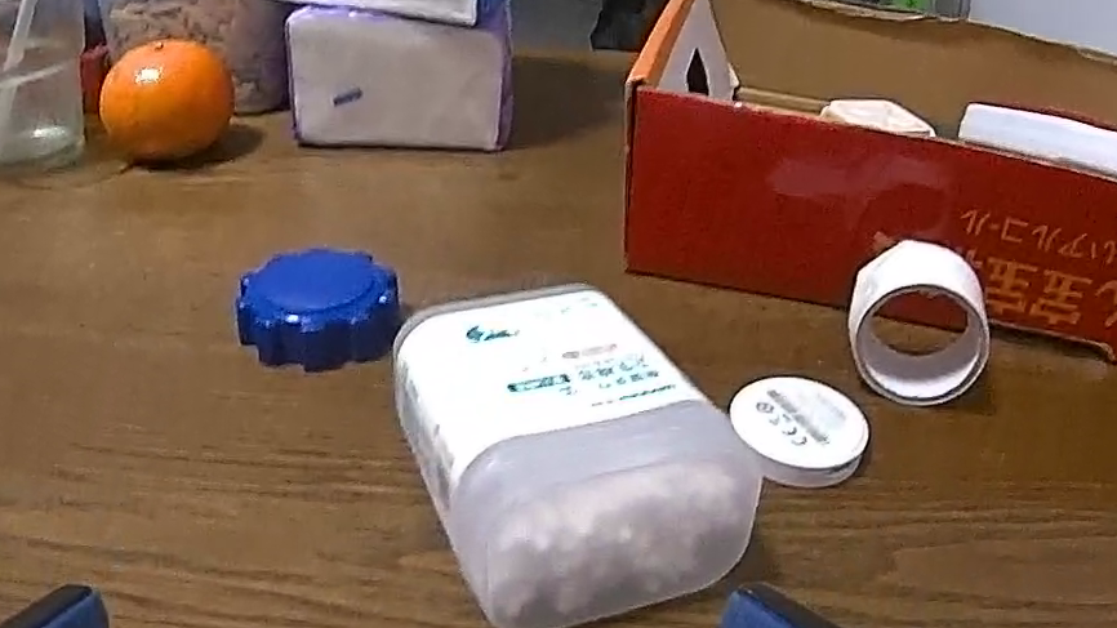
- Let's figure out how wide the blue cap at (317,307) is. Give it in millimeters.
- Around 51 mm, I'd say.
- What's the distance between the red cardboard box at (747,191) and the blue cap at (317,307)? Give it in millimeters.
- Roughly 145 mm in a straight line.
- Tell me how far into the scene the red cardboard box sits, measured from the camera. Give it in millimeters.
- Around 303 mm.
